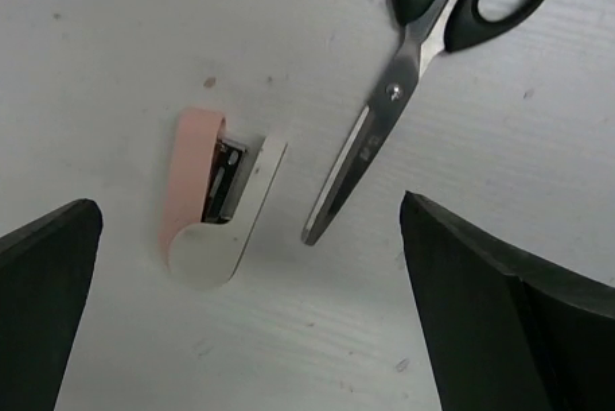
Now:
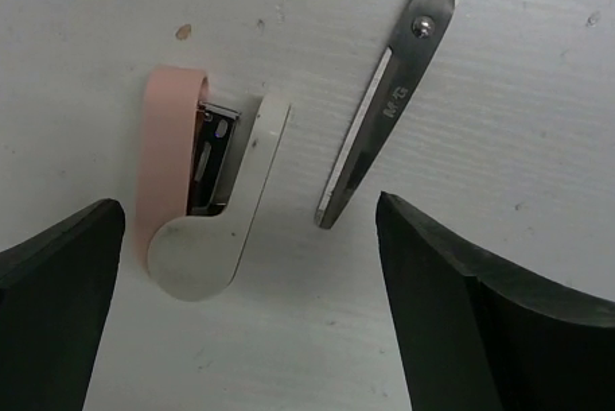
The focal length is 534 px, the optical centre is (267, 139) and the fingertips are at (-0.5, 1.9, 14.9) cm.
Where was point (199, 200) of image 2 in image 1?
[212, 211]
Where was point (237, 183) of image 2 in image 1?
[241, 201]
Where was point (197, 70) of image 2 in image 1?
[217, 112]
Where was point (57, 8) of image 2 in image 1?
[115, 58]
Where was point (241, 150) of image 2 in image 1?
[246, 175]
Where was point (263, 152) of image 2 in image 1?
[263, 179]
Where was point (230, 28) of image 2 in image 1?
[246, 82]
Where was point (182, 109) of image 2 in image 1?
[204, 141]
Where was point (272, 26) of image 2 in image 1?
[278, 83]
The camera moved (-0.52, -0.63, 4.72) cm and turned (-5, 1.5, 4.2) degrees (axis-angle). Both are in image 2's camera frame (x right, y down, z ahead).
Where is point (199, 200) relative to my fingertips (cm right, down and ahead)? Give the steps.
Match in image 1: (212, 211)
Lens distortion: small
Corrected for the turn = (212, 211) rotated by (5, -1.5, -4.2) degrees = (202, 168)
Shift in y = 168 - 200 = -32 px
Pixels from centre = 168 - 139 = 29 px
Depth = (focal length · move down - pixels from centre · move ahead) / shift = (534 · (-0.63) - 29 · 4.72) / (-32) = (-336.42 - 136.88) / (-32) = -473.3 / (-32) = 14.8 cm
Right of the camera = (x - centre x) · depth / focal length = (199 - 267) · 14.8 / 534 = -1.9 cm
Down from the camera = (y - centre y) · depth / focal length = (200 - 139) · 14.8 / 534 = 1.7 cm
Offset = (right, down, depth) - fingertips = (-1.9, 1.7, 14.8) - (-0.5, 1.9, 14.9) = (-1.4, -0.2, -0.1) cm
Would closing now pinch that exact spot? yes
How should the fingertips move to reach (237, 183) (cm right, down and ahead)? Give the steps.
Match in image 1: (241, 201)
Lens distortion: small
Corrected for the turn = (241, 201) rotated by (5, -1.5, -4.2) degrees = (230, 156)
Shift in y = 156 - 183 = -27 px
Pixels from centre = 156 - 139 = 17 px
Depth = (focal length · move down - pixels from centre · move ahead) / shift = (534 · (-0.63) - 17 · 4.72) / (-27) = (-336.42 - 80.24) / (-27) = -416.66 / (-27) = 15.4 cm
Right of the camera = (x - centre x) · depth / focal length = (237 - 267) · 15.4 / 534 = -0.9 cm
Down from the camera = (y - centre y) · depth / focal length = (183 - 139) · 15.4 / 534 = 1.3 cm
Offset = (right, down, depth) - fingertips = (-0.9, 1.3, 15.4) - (-0.5, 1.9, 14.9) = (-0.4, -0.6, 0.5) cm
Would closing now pinch that exact spot? maybe
